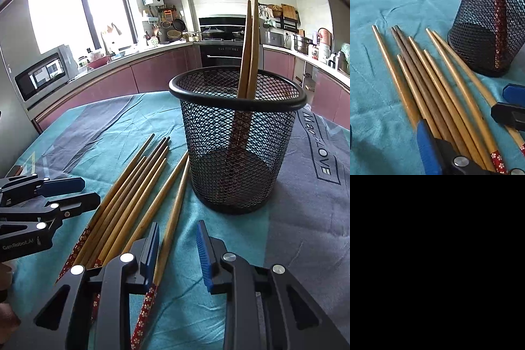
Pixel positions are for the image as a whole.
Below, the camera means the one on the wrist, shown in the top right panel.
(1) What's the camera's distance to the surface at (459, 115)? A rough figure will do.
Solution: 0.15m.
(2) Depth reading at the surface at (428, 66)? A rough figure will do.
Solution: I'd say 0.17m.
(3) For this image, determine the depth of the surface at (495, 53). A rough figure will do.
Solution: Looks like 0.18m.
